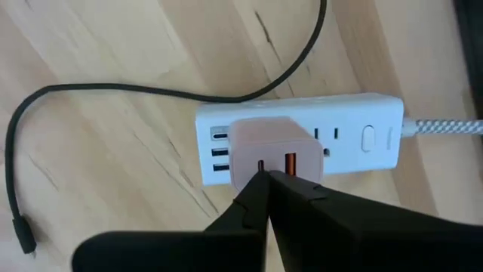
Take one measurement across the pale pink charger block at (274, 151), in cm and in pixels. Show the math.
Real size ≈ 4.1 cm
Edges: (229, 157), (321, 145)
Size in the image = √((321 - 229)² + (157 - 145)²) = 93 px
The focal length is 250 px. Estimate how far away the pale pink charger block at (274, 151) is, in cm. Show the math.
Distance from the camera = focal length · real size / size in the image = 250 · 4.1 / 93 = 11.0 cm
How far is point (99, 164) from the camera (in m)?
0.18
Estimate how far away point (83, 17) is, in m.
0.15
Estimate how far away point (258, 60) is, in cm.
16.8
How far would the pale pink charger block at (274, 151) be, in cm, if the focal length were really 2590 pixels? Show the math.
Distance from the camera = focal length · real size / size in the image = 2590 · 4.1 / 93 = 114.2 cm
